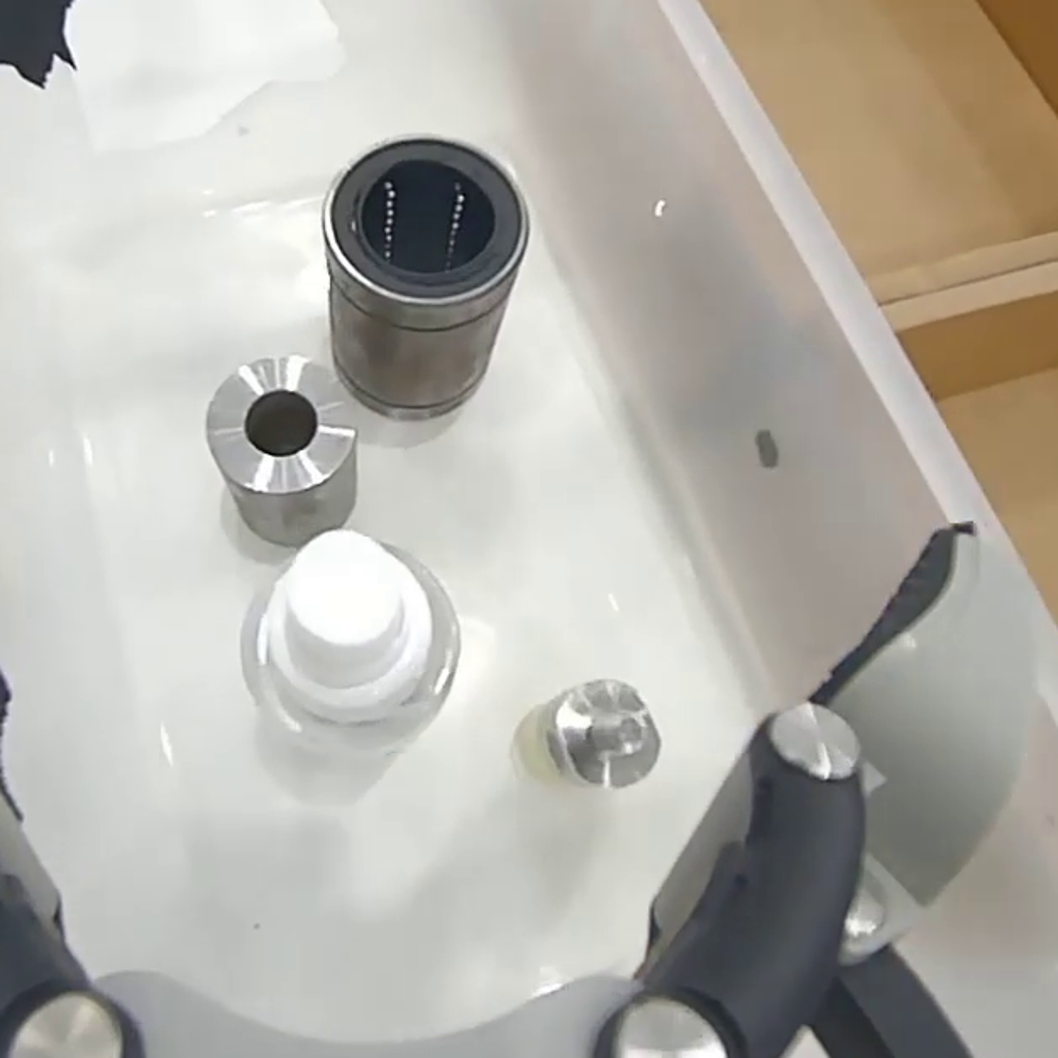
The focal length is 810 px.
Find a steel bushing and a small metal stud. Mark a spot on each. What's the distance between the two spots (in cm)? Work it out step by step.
Steel bushing: at (285, 468), depth ≈ 20.2 cm
Small metal stud: at (593, 733), depth ≈ 18.3 cm
Gap in the image plane ≈ 9.5 cm
Depth gap = 20.2 - 18.3 = 1.9 cm
Straight-line distance = √(gap in the image plane² + depth gap²) = √(9.5² + 1.9²) = 9.7 cm
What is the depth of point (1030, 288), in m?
0.204
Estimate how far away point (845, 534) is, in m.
0.183
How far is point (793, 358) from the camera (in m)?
0.183
